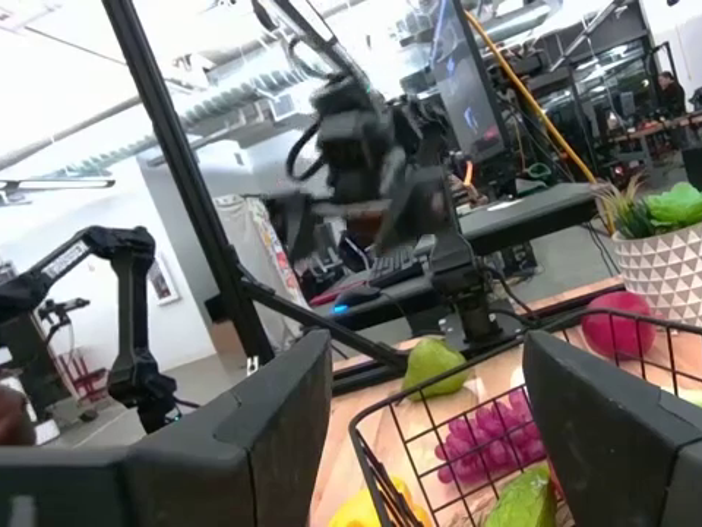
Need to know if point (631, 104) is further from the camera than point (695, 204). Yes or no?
yes
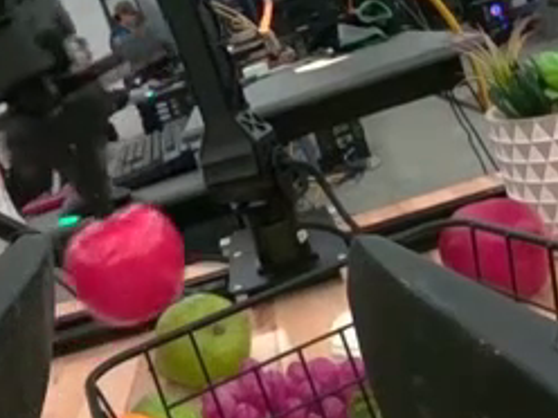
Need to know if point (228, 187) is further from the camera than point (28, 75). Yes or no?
yes
